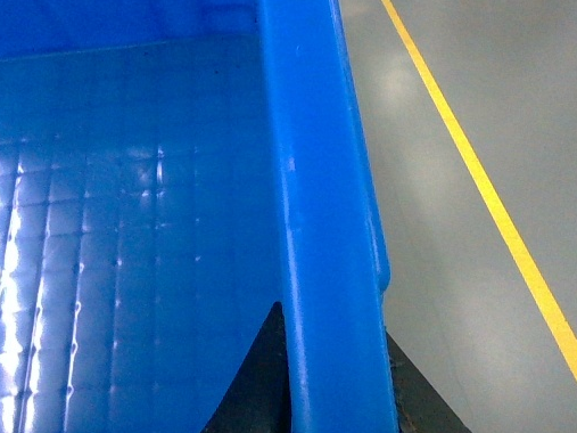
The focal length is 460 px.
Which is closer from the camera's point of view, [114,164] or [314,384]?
[314,384]

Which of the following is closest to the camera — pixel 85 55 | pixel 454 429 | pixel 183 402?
pixel 454 429

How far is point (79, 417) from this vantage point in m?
0.22

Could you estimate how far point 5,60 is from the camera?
0.961ft

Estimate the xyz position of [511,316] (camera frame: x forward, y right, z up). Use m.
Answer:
(1.211, 0.584, -0.262)

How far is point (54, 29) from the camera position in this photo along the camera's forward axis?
0.28 meters

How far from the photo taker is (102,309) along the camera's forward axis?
237mm

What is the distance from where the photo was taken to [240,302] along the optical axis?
9.18 inches

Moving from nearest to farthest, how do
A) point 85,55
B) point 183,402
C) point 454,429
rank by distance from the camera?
point 454,429, point 183,402, point 85,55

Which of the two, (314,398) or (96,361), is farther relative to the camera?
(96,361)

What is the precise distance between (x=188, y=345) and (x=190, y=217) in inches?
2.72

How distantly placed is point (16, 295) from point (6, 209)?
0.175 ft

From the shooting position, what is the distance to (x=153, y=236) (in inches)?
9.82

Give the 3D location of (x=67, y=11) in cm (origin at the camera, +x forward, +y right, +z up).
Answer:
(26.4, -13.2, 12.2)

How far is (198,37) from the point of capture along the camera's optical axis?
291 mm

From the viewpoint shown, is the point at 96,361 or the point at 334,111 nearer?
the point at 334,111

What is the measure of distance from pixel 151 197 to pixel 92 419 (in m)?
0.12

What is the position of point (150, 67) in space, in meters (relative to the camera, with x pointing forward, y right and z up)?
(0.286, -0.088, 0.095)

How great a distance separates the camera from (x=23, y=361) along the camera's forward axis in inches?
9.04

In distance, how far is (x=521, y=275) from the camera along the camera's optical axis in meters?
1.27

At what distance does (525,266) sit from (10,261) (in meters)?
1.32

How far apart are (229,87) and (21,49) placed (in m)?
0.14

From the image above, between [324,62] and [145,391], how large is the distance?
19.2 centimetres
